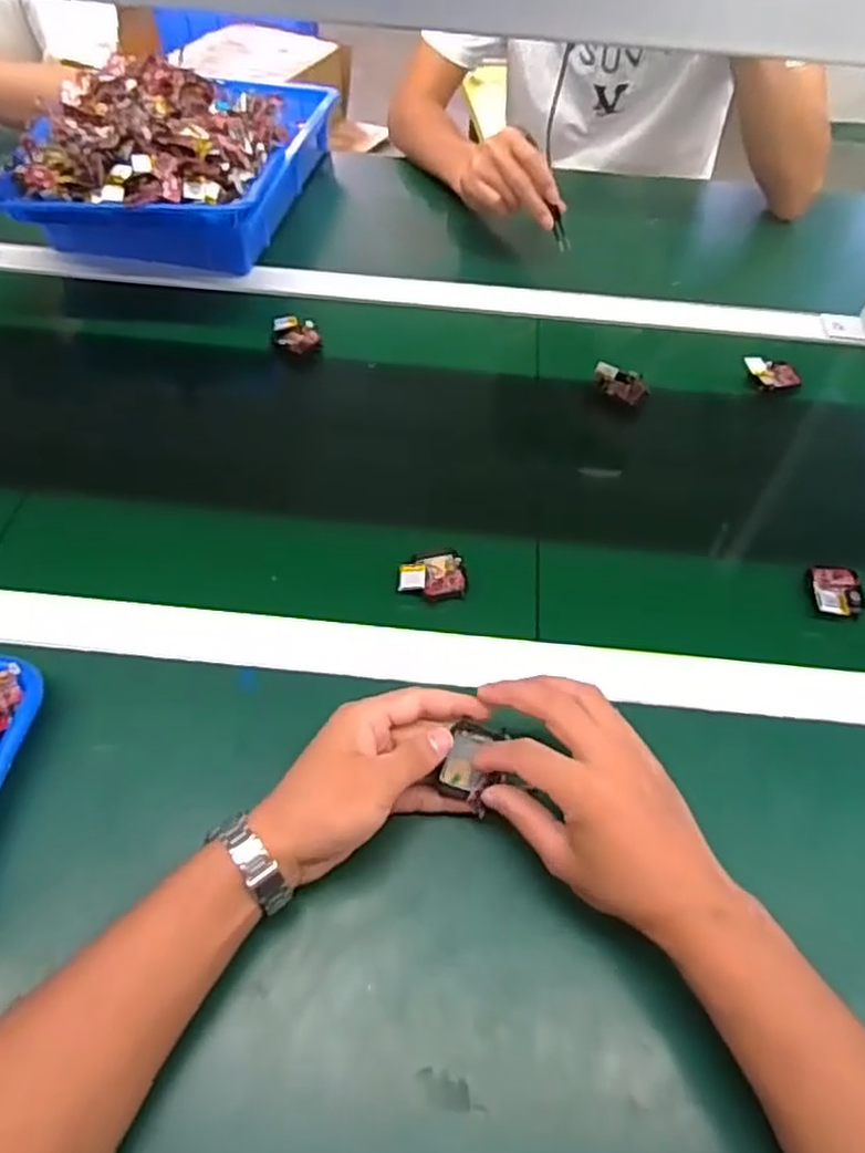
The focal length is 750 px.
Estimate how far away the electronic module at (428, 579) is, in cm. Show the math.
Endpoints: (397, 576), (467, 576)
Actual size ≈ 5.3 cm
Size in the image = 467 − 397 = 70 px
Distance from the camera = focal length × actual size / size in the image = 750 × 5.3 / 70 = 56.8 cm
